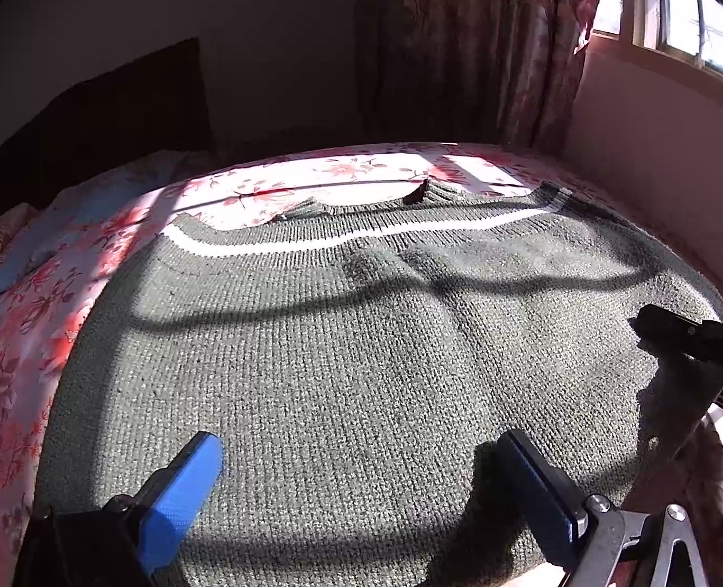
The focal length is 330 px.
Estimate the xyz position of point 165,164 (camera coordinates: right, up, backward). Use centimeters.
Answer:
(-74.6, 53.1, -103.2)

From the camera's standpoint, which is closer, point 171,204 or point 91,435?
point 91,435

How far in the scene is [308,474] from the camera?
0.097m

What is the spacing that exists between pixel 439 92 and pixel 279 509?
1034mm

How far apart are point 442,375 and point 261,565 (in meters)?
0.098

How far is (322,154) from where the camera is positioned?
1.432 ft

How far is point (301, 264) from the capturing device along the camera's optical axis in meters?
0.196

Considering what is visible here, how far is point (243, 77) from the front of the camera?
126.6 cm

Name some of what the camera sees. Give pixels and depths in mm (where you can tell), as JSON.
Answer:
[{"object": "blue cloth", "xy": [34, 234]}, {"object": "grey-green knit sweater", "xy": [350, 350], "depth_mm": 138}, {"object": "curtain", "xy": [466, 48]}, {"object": "floral bedsheet", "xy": [1, 382]}, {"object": "dark headboard", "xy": [97, 122]}, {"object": "window wall", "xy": [678, 128]}]

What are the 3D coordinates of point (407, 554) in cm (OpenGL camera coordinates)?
(1.5, -8.0, -7.6)

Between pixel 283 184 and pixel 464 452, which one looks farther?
pixel 283 184

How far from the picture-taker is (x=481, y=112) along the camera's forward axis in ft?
2.090

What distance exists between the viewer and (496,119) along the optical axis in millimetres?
530

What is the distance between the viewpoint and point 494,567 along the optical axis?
71 mm

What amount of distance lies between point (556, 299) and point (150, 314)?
8.92 inches

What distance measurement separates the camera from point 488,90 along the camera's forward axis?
57.4 centimetres

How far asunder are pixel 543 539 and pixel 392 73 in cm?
135.5

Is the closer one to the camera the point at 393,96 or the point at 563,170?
the point at 563,170
